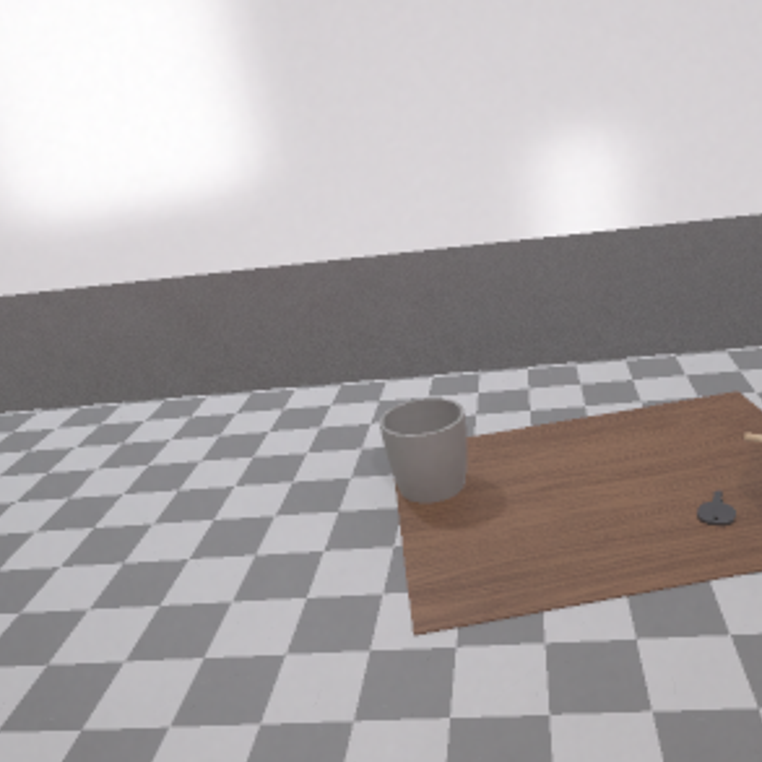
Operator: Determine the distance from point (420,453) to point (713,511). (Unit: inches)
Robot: 9
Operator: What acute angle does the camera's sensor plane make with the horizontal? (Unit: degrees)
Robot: 68
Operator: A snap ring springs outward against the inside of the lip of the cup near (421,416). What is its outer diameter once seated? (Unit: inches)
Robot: 3
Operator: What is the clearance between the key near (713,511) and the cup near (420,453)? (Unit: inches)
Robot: 8
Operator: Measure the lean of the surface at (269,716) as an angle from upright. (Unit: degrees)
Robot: 90
